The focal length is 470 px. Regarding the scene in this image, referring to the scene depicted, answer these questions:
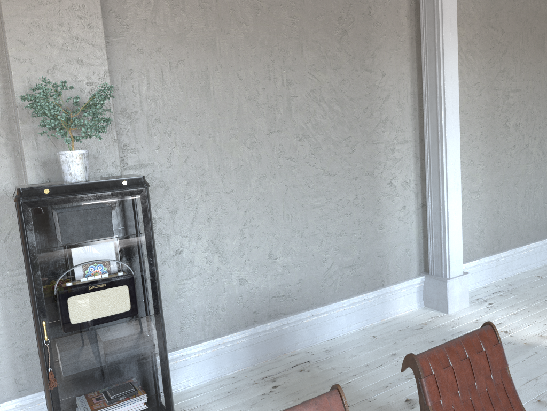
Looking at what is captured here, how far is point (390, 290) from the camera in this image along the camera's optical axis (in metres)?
4.04

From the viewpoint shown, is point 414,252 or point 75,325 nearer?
point 75,325

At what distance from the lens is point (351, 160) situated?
376 cm

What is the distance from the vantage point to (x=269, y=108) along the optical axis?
131 inches

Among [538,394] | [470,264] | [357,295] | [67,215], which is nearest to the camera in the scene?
[67,215]

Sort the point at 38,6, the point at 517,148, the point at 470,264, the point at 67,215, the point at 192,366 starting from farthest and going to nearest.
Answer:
the point at 517,148 > the point at 470,264 > the point at 192,366 > the point at 38,6 > the point at 67,215

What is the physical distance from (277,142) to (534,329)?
96.2 inches

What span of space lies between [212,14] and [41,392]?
249 cm

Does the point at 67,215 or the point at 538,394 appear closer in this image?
the point at 67,215

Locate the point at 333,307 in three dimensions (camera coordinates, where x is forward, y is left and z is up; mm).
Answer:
(3726, -308, -801)

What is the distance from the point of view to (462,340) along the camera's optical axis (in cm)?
201

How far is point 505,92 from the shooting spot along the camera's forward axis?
4720 millimetres

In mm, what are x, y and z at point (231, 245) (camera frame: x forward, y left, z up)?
(3267, 431, -275)

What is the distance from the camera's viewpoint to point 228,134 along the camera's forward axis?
3.19 meters

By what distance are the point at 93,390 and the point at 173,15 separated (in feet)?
7.13

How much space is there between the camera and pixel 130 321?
2.33 m

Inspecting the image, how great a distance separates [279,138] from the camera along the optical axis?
3.40 m

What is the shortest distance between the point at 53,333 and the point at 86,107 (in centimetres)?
109

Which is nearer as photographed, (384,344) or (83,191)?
(83,191)

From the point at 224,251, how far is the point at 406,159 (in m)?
1.82

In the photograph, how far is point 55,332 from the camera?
2.15m

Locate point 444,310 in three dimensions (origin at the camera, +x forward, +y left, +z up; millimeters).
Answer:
(4109, -1305, -907)

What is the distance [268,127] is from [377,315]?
1.86 metres
